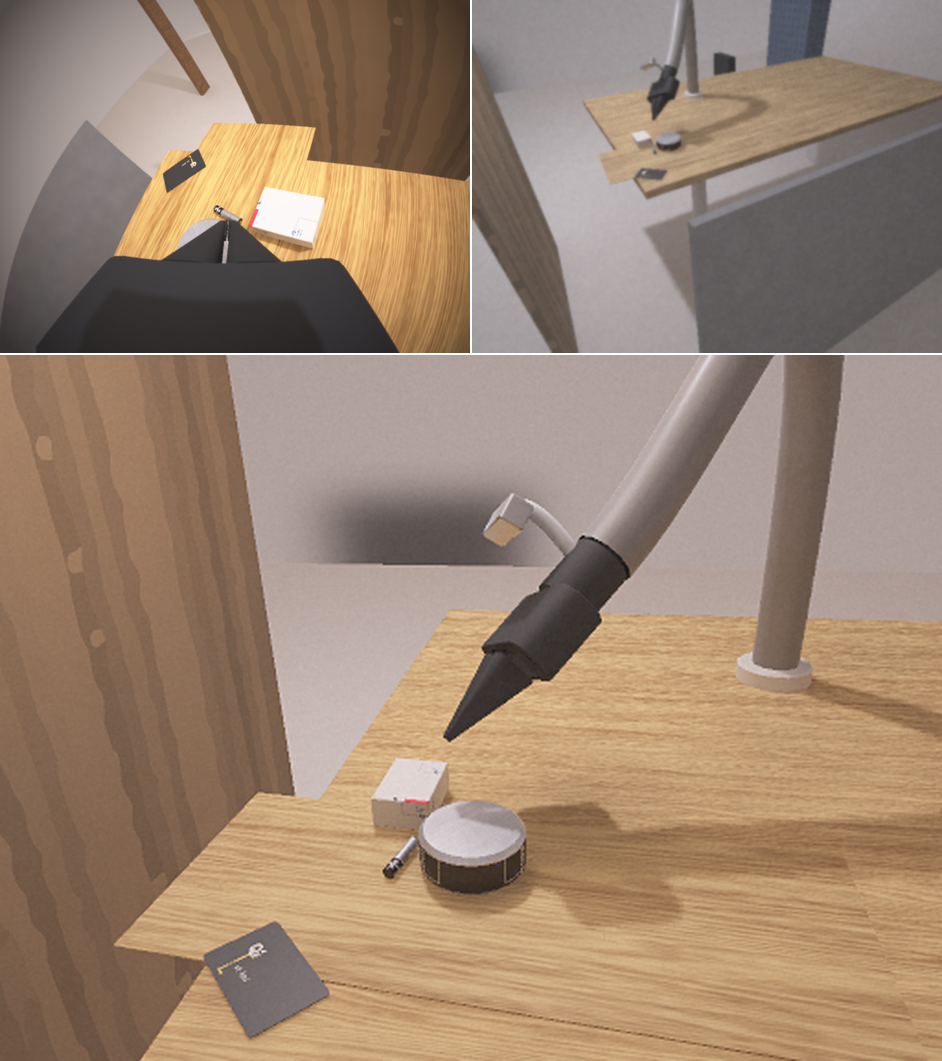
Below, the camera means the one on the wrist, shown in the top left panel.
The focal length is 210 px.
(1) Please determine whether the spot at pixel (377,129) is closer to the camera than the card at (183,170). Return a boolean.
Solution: False
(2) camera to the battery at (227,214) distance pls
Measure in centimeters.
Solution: 26.6cm.
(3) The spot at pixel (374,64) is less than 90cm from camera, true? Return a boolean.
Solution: True
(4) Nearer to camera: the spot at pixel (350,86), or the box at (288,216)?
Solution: The box at (288,216).
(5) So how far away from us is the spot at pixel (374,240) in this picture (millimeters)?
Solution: 183mm.
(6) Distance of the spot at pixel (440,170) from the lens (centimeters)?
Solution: 51.4cm.
